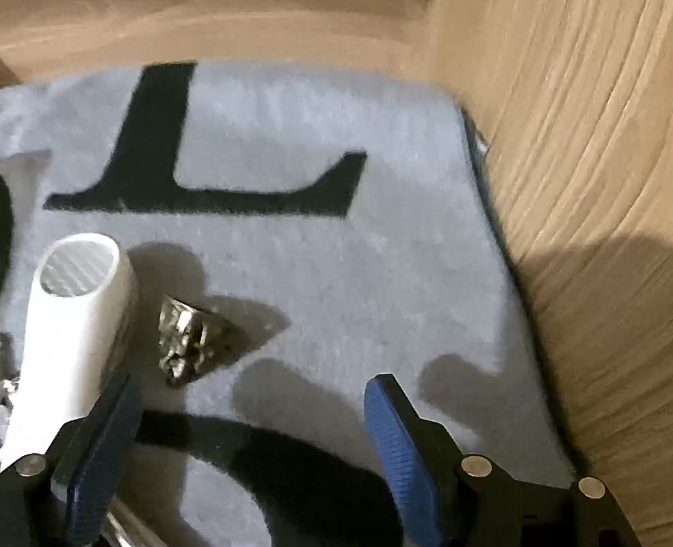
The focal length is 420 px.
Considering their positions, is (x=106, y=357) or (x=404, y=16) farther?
(x=404, y=16)

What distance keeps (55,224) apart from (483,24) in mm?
270

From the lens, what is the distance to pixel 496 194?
226 millimetres

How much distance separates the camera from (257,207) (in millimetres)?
207

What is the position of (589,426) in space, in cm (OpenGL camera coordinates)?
(10.7, -6.0, -14.3)

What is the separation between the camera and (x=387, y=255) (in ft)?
0.660

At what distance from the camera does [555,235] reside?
17.6 centimetres

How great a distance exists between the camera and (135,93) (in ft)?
0.816

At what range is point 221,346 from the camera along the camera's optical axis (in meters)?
0.162

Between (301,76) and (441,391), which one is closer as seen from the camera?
(441,391)

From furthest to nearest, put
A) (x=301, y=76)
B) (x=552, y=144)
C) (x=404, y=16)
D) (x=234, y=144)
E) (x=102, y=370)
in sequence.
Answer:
(x=404, y=16)
(x=301, y=76)
(x=234, y=144)
(x=552, y=144)
(x=102, y=370)

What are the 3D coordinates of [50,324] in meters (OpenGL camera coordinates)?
(-0.097, -0.018, -0.120)

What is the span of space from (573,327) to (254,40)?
0.304 metres

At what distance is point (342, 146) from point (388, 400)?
0.576ft

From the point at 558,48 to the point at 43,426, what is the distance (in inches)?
9.85

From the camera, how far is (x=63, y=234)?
0.589ft

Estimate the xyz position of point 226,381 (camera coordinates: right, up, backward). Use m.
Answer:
(-0.041, -0.041, -0.153)

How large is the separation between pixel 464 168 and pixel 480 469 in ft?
0.613

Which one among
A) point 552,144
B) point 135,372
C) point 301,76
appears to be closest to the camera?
point 135,372

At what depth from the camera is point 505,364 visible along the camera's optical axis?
0.573ft

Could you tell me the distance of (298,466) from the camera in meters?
0.139

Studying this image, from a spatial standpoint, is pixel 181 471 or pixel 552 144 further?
pixel 552 144

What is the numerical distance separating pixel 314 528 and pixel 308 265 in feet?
0.366
